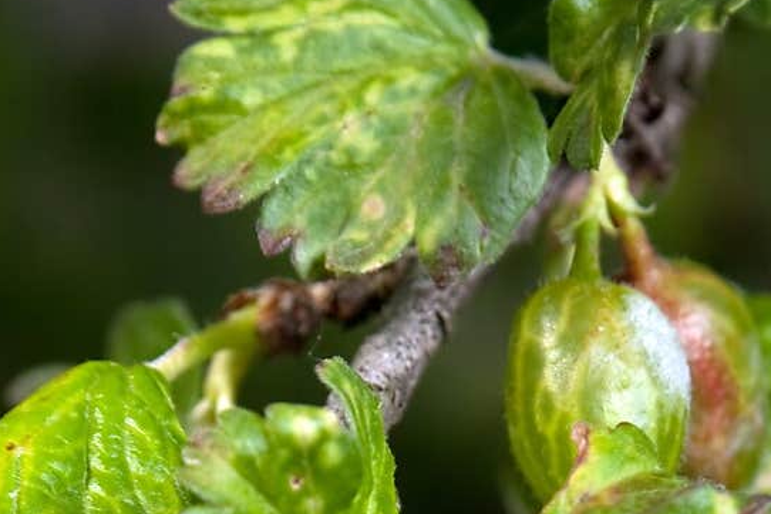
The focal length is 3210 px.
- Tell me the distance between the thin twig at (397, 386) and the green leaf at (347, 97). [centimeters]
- Approx. 2.3 cm
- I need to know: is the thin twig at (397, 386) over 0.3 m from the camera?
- No
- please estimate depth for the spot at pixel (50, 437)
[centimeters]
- Approx. 20.7 cm
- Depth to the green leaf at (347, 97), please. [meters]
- Approx. 0.212 m
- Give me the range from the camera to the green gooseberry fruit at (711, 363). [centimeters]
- Approx. 21.0 cm
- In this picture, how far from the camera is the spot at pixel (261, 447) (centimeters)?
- Approx. 19.0 cm
